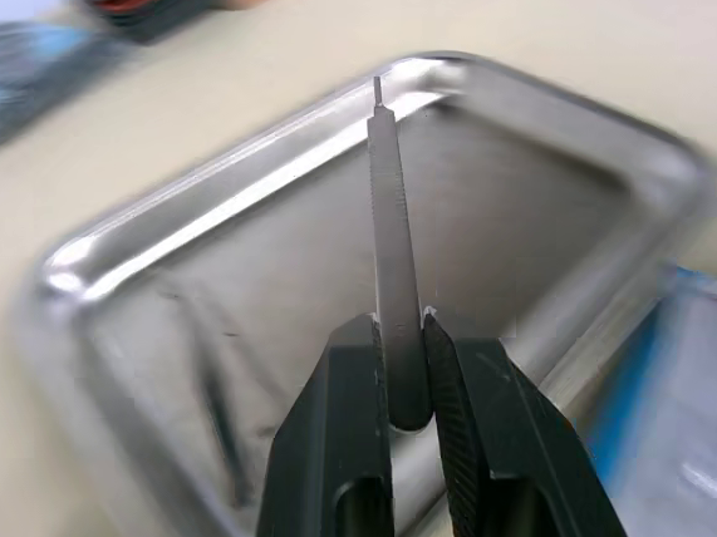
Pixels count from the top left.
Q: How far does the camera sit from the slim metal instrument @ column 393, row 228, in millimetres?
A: 118 millimetres
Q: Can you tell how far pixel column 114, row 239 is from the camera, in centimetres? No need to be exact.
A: 26 centimetres
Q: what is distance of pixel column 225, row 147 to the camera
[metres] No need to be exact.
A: 0.31 metres
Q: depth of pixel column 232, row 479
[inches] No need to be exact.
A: 7 inches
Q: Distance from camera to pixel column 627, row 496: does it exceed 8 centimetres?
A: yes
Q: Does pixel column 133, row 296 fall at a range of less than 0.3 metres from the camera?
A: yes
